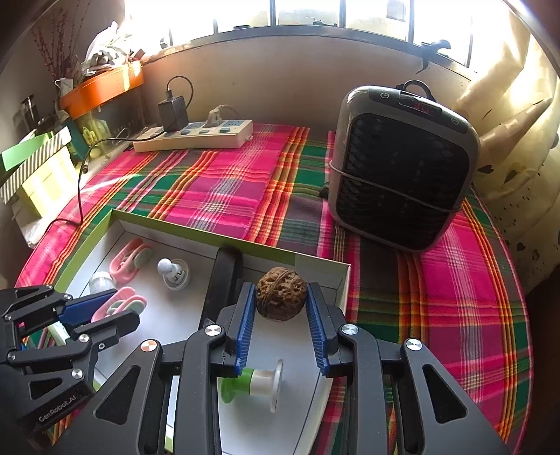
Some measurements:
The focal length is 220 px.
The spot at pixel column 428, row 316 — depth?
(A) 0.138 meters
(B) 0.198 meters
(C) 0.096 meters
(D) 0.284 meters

(A)

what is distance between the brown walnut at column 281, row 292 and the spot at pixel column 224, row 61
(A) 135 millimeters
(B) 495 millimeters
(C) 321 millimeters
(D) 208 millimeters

(B)

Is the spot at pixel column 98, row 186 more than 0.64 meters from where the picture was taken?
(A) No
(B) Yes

(A)

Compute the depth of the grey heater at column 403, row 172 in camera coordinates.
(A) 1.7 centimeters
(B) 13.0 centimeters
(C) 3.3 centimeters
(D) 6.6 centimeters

(B)

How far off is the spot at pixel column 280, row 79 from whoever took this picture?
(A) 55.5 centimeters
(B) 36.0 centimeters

(B)

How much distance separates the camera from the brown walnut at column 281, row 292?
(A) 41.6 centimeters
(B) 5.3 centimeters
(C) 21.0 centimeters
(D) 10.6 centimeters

(D)

